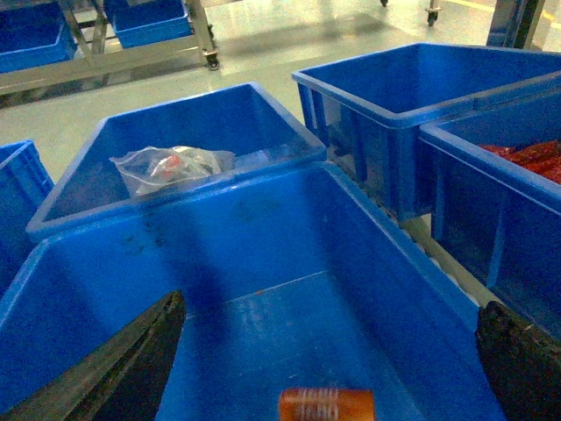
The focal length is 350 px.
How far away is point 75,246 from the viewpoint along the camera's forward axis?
1.266ft

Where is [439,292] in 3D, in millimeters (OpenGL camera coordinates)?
(101, -50, -229)

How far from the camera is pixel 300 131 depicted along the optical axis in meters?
0.50

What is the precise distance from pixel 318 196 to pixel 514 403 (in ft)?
1.21

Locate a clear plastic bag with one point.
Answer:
[171, 167]

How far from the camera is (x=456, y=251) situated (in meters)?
0.47

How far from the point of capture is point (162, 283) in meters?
0.45

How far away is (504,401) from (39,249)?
0.42 m

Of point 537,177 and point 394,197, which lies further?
point 394,197

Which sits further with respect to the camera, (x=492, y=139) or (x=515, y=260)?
(x=492, y=139)

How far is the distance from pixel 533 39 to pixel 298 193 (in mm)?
682

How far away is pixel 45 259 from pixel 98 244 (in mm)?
54

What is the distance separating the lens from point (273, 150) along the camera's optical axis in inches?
28.50

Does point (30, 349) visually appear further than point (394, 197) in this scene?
No

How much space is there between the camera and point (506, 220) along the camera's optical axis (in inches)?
13.96

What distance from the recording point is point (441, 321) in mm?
235

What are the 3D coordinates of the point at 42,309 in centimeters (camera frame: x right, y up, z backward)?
(-23.2, -8.8, -33.1)

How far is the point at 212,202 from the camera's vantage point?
0.41m
